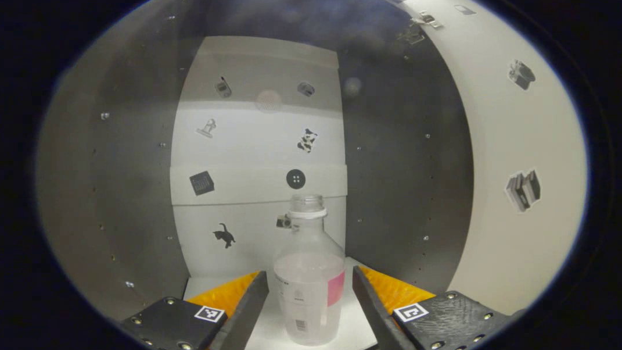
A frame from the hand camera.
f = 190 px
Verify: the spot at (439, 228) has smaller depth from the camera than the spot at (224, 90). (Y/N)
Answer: Y
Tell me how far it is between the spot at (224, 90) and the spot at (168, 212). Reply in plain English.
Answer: A straight line from the spot at (224, 90) to the spot at (168, 212) would be 330 mm long.
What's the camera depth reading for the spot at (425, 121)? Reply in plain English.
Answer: From the viewpoint of this photo, the spot at (425, 121) is 261 mm away.
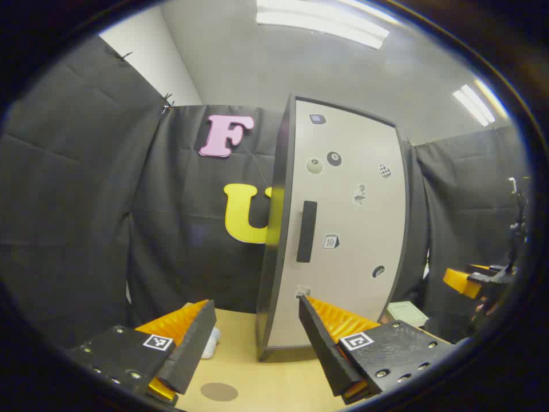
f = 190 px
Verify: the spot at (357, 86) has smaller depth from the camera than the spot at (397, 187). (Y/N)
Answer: N
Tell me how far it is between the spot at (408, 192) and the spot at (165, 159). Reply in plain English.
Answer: A straight line from the spot at (408, 192) to the spot at (165, 159) would be 1306 mm long.
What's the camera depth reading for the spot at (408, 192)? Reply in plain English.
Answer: From the viewpoint of this photo, the spot at (408, 192) is 518 mm away.
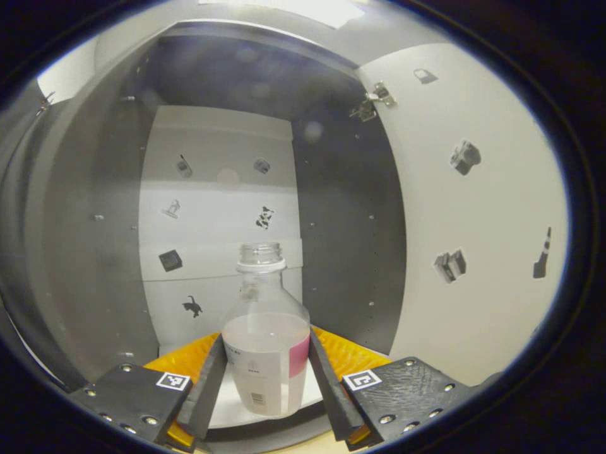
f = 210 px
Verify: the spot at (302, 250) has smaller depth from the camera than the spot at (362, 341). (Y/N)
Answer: N
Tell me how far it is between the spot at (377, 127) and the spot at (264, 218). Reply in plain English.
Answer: A straight line from the spot at (377, 127) to the spot at (264, 218) would be 377 mm long.
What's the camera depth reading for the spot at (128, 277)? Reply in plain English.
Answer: From the viewpoint of this photo, the spot at (128, 277) is 219 mm away.
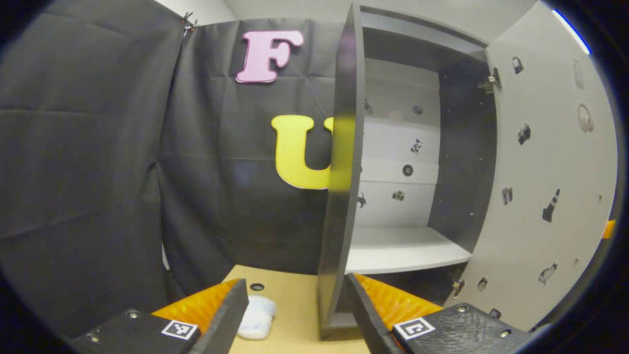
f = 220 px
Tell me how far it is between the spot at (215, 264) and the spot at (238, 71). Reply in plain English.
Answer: A straight line from the spot at (215, 264) to the spot at (238, 71) would be 1204 mm long.
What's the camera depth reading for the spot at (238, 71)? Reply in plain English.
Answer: From the viewpoint of this photo, the spot at (238, 71) is 954 mm away.
